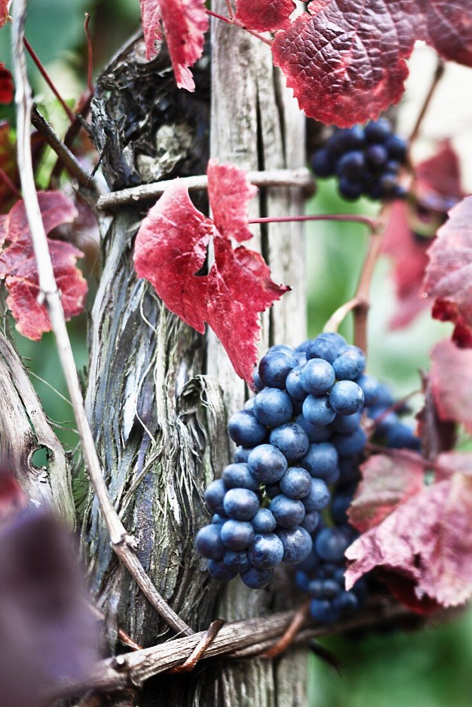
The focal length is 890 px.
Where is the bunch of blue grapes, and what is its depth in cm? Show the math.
Pixel: (287, 457)
Edge pixels: (227, 580), (342, 337)
Span in the image = √((342 − 227)² + (580 − 337)²) = 269 px
Real span ≈ 14.7 cm
Distance = focal length × real span / span in the image = 890 × 14.7 / 269 = 48.6 cm
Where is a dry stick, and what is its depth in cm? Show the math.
Pixel: (222, 643)
Edge pixels: (44, 697), (400, 606)
Span in the image = √((400 − 44)² + (697 − 606)²) = 367 px
Real span ≈ 20.0 cm
Distance = focal length × real span / span in the image = 890 × 20.0 / 367 = 48.5 cm
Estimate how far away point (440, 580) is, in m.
0.532
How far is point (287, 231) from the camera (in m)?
0.588
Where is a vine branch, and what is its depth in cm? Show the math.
Pixel: (203, 184)
Edge pixels: (99, 198), (309, 175)
Span in the image = √((309 − 99)² + (198 − 175)²) = 211 px
Real span ≈ 12.8 cm
Distance = focal length × real span / span in the image = 890 × 12.8 / 211 = 54.0 cm
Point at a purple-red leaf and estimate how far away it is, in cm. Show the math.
Pixel: (227, 273)
Edge pixels: (179, 182), (251, 381)
Span in the image = √((251 − 179)² + (381 − 182)²) = 212 px
Real span ≈ 11.6 cm
Distance = focal length × real span / span in the image = 890 × 11.6 / 212 = 48.7 cm
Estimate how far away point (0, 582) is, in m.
0.385
